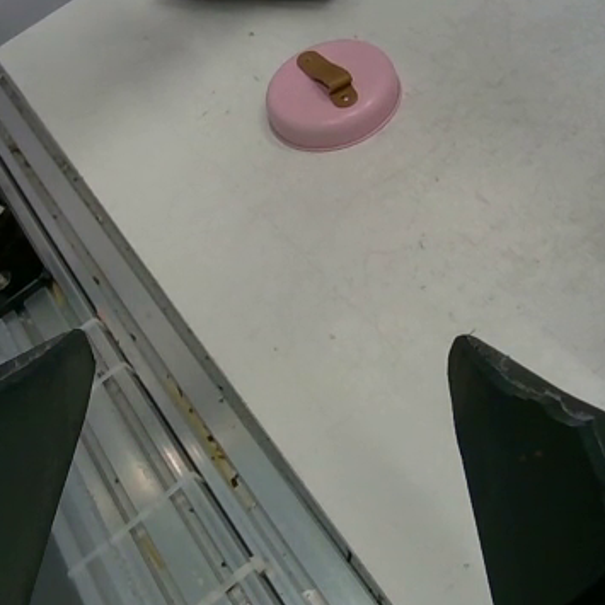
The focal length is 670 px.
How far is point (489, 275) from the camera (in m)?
0.421
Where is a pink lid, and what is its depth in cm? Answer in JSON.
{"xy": [336, 111], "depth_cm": 50.7}
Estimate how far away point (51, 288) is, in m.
0.527
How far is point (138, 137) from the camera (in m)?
0.595
